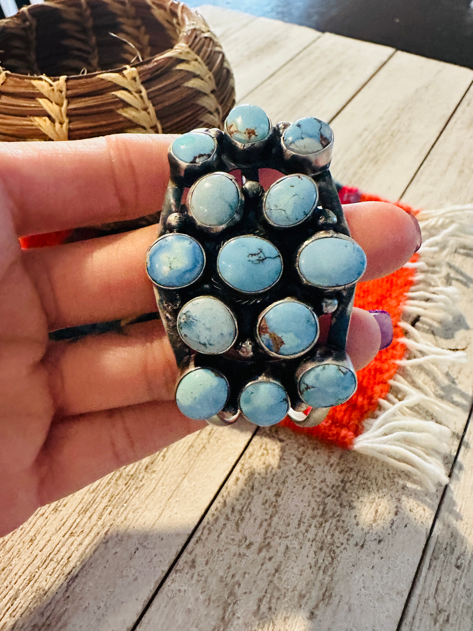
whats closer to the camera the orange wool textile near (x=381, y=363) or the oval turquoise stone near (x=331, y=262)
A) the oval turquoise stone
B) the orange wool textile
A) the oval turquoise stone
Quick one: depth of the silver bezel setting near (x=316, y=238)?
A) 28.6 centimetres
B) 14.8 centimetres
B) 14.8 centimetres
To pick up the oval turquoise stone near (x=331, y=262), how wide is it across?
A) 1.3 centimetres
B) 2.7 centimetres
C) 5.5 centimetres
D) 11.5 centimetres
A) 1.3 centimetres
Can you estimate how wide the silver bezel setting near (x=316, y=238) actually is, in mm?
14 millimetres
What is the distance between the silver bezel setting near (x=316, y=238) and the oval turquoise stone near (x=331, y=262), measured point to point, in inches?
0.2 inches
